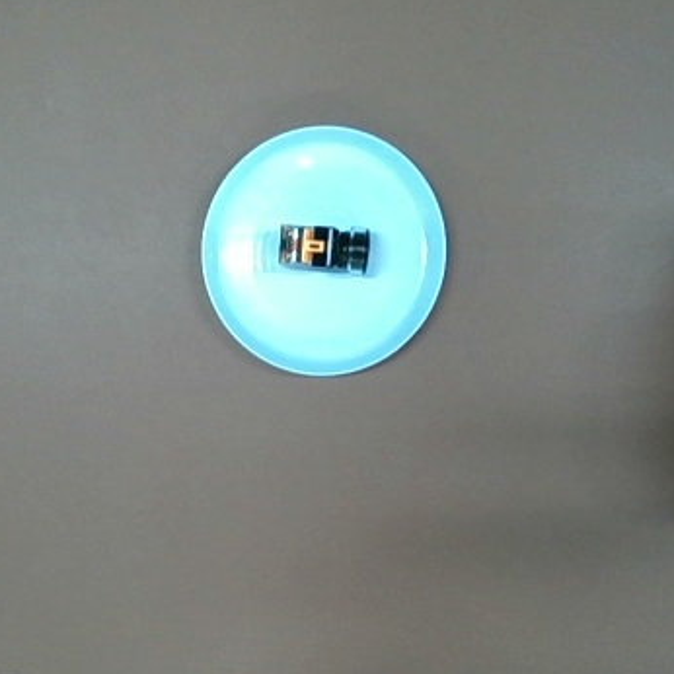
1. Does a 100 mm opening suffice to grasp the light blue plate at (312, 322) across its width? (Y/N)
N.
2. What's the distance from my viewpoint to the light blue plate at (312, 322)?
I'd say 591 mm.
